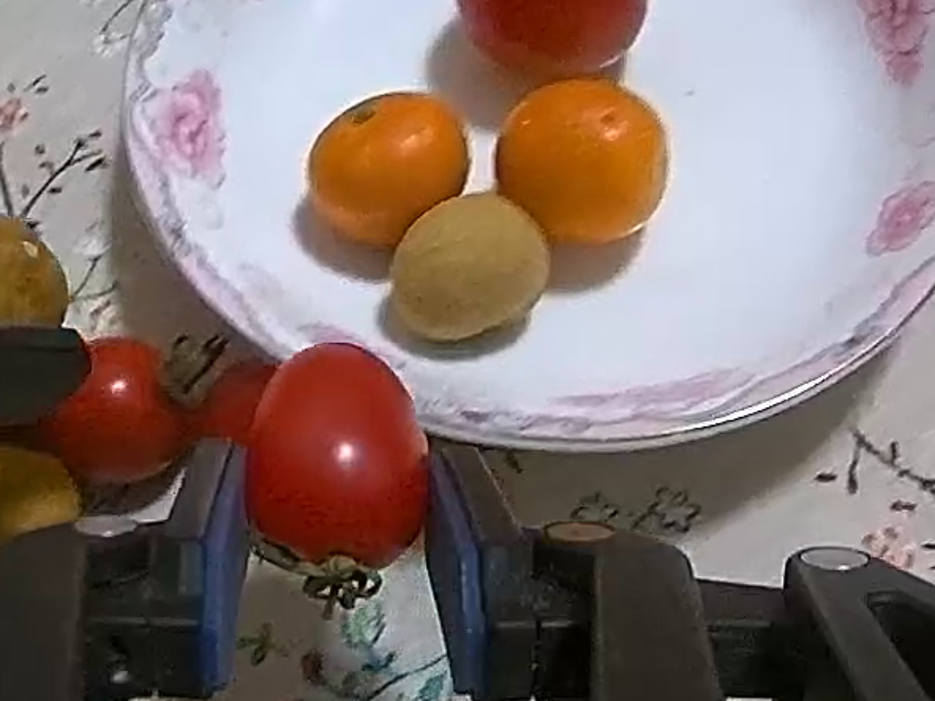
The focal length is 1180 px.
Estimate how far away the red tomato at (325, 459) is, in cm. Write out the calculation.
Physical size ≈ 2.7 cm
Edge pixels: (291, 357), (361, 565)
Size in the image = √((361 - 291)² + (565 - 357)²) = 219 px
Distance = focal length · physical size / size in the image = 1180 · 2.7 / 219 = 14.5 cm
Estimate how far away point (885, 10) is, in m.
0.243
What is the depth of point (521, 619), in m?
0.097
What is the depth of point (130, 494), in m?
0.226
